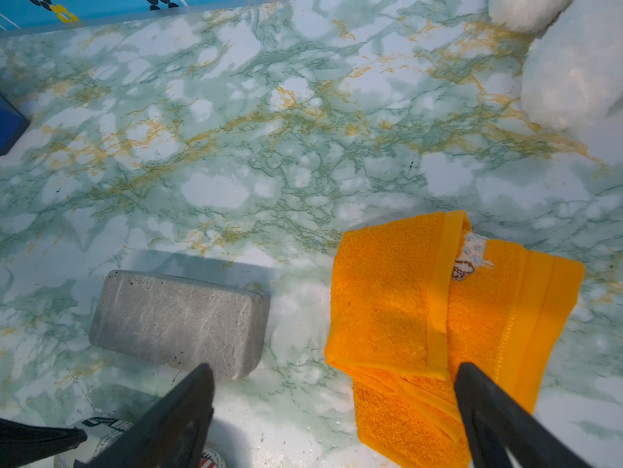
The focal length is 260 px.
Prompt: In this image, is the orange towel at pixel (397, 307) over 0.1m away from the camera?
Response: yes

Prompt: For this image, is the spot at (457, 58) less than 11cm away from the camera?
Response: no

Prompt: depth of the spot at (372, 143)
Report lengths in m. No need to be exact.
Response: I'd say 0.27m.

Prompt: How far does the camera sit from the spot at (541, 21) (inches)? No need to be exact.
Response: Estimated at 9in.

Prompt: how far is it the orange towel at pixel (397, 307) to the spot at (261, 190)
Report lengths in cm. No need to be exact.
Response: It comes to 18cm.

